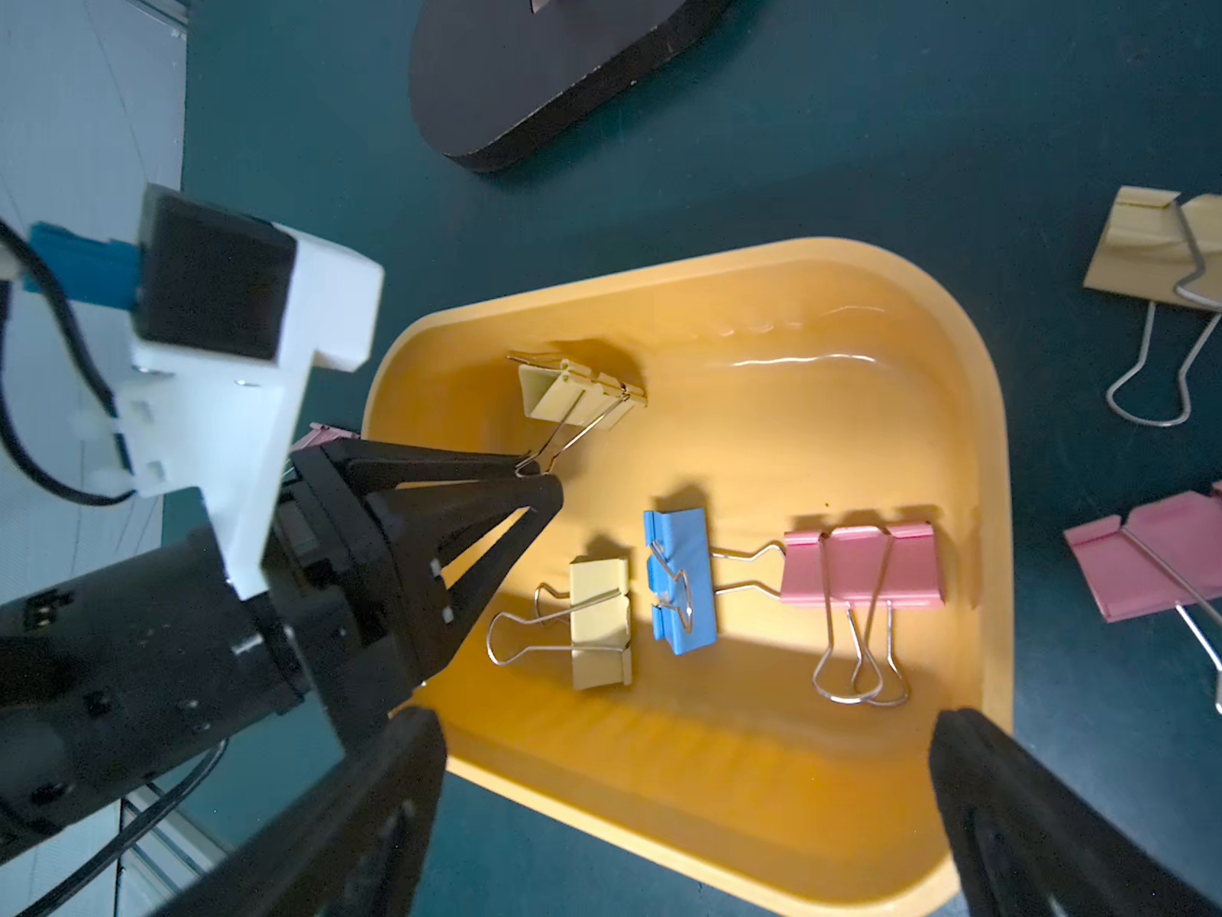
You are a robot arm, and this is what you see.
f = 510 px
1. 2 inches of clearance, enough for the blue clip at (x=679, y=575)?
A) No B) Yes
B
